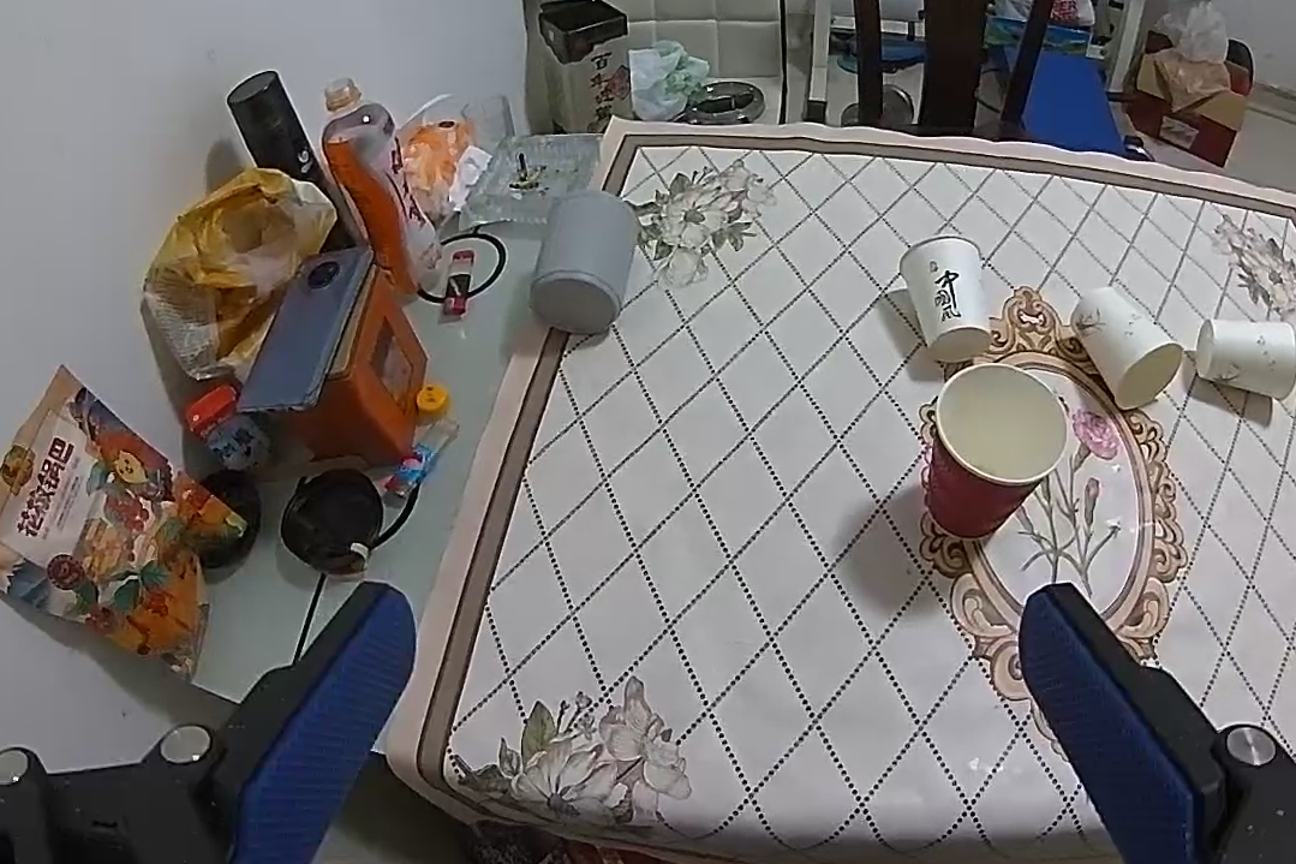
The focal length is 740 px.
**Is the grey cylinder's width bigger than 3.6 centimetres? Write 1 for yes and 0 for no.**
1

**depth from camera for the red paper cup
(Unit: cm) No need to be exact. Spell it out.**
forty-four centimetres

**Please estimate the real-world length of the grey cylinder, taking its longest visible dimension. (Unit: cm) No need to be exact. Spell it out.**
thirteen centimetres

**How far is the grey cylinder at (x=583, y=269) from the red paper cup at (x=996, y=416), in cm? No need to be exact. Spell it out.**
thirty-three centimetres

